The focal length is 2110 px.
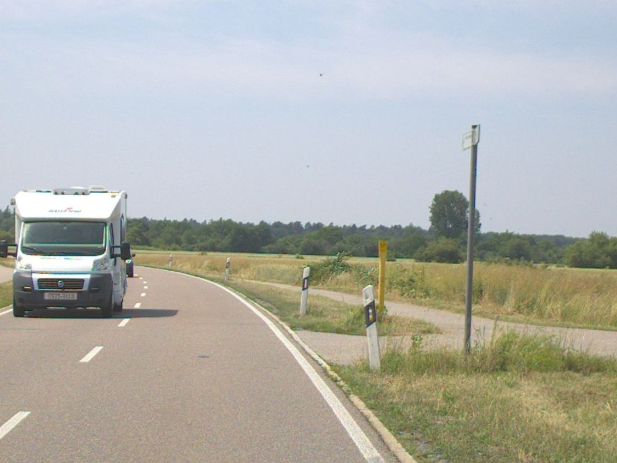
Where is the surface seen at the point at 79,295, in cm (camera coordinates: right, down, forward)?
(-474, 132, 4356)

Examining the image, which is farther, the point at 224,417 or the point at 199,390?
the point at 199,390

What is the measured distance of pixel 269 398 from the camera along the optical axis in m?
20.6

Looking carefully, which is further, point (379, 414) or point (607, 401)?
point (607, 401)

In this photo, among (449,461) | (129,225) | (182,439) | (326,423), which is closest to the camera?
(449,461)

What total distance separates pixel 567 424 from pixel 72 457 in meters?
4.91

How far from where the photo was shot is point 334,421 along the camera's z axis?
1806 cm

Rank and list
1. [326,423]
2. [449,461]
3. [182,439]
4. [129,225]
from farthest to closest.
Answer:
1. [129,225]
2. [326,423]
3. [182,439]
4. [449,461]

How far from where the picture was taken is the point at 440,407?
19.3m

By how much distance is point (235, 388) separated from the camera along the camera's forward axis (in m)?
21.8

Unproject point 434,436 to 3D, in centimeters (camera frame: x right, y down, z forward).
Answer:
(101, 164, 1690)

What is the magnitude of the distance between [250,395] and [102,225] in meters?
26.7

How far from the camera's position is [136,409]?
1891 centimetres

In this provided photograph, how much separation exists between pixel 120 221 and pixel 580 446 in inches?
1172

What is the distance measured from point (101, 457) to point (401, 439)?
113 inches

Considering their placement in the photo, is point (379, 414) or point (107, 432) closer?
point (107, 432)

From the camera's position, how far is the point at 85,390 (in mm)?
21460

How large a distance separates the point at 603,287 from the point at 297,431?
1437 inches

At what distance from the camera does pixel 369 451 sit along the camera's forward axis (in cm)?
1541

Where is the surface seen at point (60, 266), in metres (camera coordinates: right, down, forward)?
(-5.19, 0.73, 44.00)

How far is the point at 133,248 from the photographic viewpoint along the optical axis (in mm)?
45704

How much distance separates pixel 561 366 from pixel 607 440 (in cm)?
928

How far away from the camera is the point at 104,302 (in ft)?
144
